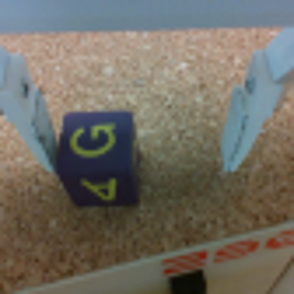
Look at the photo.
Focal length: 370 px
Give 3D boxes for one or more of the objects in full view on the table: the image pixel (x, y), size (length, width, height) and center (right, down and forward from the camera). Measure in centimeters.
1. purple letter cube: [96, 162]; [3.5, 3.4, 3.6]; [-2.1, 0.8, 18.4] cm

